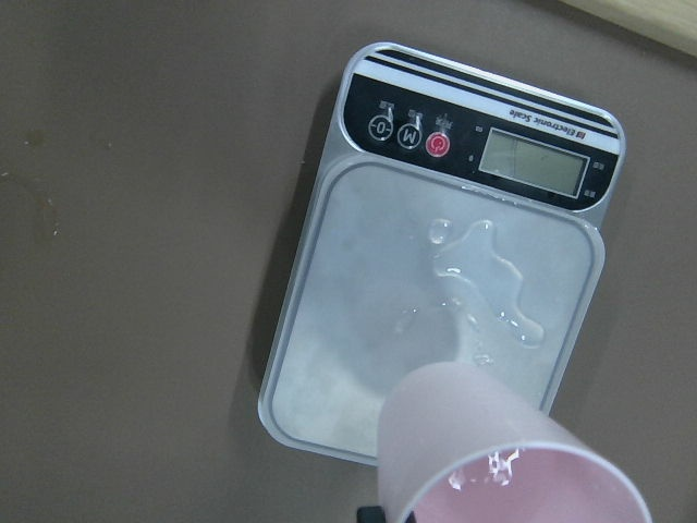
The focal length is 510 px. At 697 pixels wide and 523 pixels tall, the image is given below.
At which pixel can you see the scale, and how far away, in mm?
(359,327), 241 mm

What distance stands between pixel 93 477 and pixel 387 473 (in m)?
0.199

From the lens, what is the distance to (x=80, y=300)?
0.265 metres

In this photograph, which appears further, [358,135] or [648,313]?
[648,313]

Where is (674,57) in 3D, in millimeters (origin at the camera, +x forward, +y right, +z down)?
(269, 174, -111)

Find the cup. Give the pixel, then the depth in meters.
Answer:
(496, 447), 0.153 meters

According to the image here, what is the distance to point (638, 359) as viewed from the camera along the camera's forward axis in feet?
0.982

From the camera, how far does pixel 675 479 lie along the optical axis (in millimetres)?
317

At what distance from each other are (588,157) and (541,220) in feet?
0.148

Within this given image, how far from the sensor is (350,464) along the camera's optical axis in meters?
0.295

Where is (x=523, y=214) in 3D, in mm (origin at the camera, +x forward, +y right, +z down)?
(239, 82, -24)

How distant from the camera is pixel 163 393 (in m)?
0.278

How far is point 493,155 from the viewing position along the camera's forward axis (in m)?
0.248

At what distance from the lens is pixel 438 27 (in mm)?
256

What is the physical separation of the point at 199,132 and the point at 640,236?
247mm

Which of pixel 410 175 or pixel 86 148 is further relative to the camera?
pixel 86 148

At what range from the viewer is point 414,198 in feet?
0.765

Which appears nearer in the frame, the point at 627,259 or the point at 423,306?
the point at 423,306

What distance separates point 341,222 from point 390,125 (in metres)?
0.053
